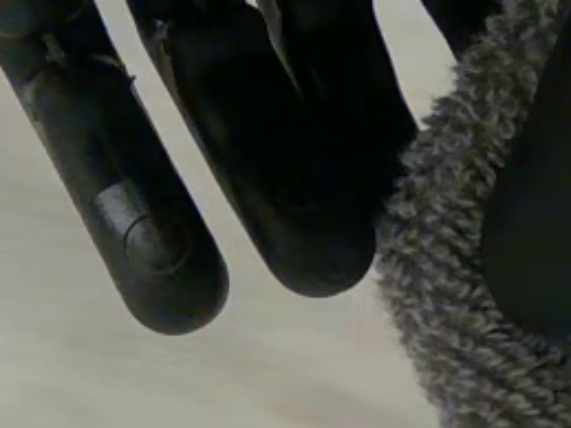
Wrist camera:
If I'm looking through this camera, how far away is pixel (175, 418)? approx. 58.0 cm
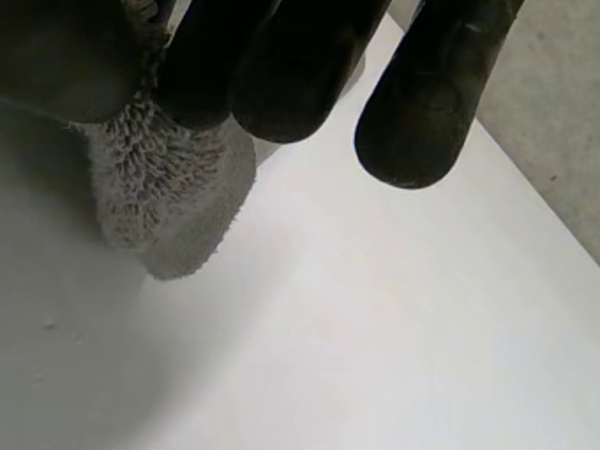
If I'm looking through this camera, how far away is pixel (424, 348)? approx. 30.9 cm
